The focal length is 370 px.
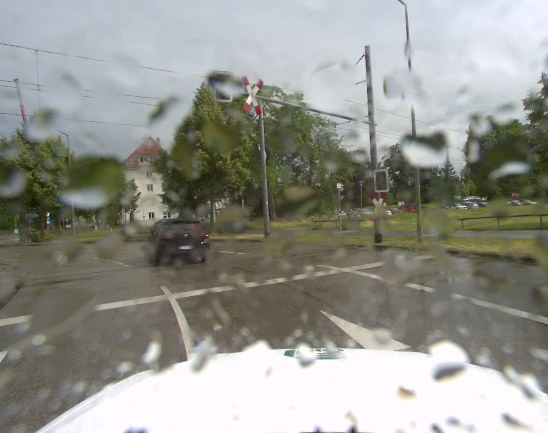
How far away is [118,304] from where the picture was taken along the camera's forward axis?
23.3 feet

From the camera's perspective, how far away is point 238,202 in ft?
142

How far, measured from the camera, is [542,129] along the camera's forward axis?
18.0m

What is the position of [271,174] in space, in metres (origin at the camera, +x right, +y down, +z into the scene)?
(-0.09, -3.44, 30.55)

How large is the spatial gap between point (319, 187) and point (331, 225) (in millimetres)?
12483

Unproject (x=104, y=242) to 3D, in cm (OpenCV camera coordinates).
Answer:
(-1368, 210, 3159)

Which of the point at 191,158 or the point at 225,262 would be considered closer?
the point at 225,262

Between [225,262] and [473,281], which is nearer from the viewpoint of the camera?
[473,281]

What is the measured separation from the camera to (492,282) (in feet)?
22.3

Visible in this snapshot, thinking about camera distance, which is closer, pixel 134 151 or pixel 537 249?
pixel 537 249

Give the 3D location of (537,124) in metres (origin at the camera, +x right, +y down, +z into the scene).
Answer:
(14.82, -5.10, 19.11)

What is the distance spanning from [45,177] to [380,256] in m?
33.9

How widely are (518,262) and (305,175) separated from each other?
33.5 meters

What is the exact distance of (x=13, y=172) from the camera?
3418 cm

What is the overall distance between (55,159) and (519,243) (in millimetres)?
39518

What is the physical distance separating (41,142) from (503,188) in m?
81.0

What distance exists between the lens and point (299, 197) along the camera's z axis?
43.9m

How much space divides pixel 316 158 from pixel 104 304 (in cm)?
3642

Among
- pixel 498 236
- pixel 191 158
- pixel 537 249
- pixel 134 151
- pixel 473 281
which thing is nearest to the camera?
pixel 473 281

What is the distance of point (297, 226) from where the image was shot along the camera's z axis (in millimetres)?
34350

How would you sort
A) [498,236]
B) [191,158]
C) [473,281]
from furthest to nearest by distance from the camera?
[191,158]
[498,236]
[473,281]

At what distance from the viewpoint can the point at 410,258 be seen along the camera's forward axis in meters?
10.6

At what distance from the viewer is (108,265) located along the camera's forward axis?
13660 millimetres
